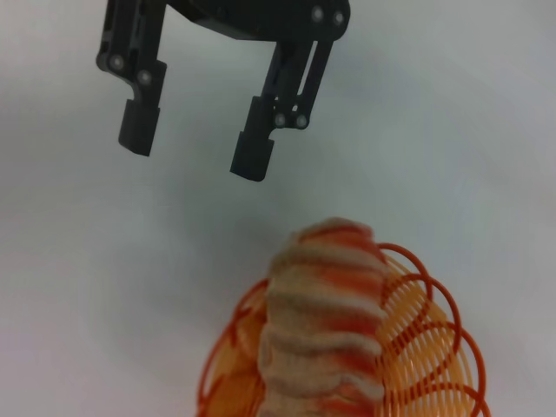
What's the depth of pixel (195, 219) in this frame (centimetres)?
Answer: 29.1 centimetres
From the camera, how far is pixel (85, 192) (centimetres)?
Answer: 27.9 centimetres
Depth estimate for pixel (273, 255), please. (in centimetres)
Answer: 29.7 centimetres
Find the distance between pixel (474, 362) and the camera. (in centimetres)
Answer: 31.2 centimetres
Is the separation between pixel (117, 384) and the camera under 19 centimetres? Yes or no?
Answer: no
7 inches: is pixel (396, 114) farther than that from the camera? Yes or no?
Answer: yes
